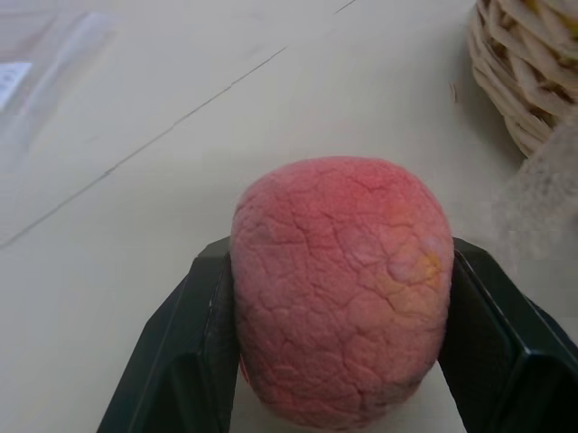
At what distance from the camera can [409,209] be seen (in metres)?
0.070

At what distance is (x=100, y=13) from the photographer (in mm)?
252

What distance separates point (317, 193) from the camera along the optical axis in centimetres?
7.0

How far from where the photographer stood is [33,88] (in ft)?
0.681

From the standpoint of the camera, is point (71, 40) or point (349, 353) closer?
point (349, 353)

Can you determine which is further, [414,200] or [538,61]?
[538,61]

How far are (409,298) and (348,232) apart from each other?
0.052 ft

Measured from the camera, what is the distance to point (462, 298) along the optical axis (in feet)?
0.227

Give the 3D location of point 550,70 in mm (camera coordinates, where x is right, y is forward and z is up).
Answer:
(89, 119, 50)

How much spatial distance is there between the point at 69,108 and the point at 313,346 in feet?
0.657

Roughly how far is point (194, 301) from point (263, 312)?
0.50 inches

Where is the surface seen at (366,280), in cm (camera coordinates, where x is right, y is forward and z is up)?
(1.4, 6.3, -1.1)

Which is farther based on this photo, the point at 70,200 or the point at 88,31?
the point at 88,31

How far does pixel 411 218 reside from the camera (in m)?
0.069

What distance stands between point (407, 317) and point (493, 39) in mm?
138

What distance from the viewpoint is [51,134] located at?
0.184m

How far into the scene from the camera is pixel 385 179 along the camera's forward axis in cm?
7.3

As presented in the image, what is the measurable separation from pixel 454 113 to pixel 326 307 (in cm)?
14.9

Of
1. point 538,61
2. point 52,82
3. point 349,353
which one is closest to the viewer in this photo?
point 349,353

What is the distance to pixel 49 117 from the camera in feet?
0.631

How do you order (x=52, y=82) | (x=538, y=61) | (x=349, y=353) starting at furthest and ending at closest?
1. (x=52, y=82)
2. (x=538, y=61)
3. (x=349, y=353)

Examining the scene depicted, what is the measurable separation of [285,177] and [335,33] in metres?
0.183

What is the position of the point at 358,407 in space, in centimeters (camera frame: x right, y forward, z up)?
(1.3, 6.4, -3.4)
